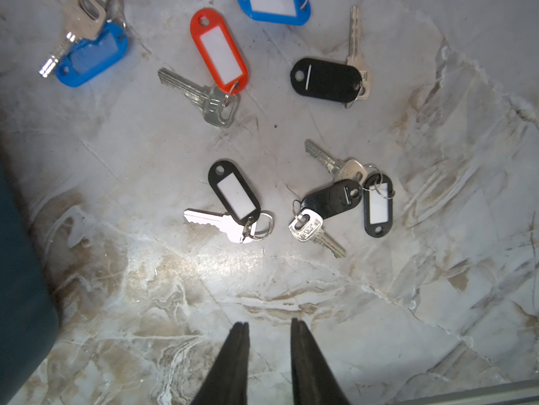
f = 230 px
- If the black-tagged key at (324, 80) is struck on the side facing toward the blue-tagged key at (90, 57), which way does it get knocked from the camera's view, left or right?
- Right
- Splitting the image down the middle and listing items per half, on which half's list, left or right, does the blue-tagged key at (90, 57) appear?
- Left
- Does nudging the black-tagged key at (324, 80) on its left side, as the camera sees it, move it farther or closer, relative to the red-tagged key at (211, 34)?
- Farther
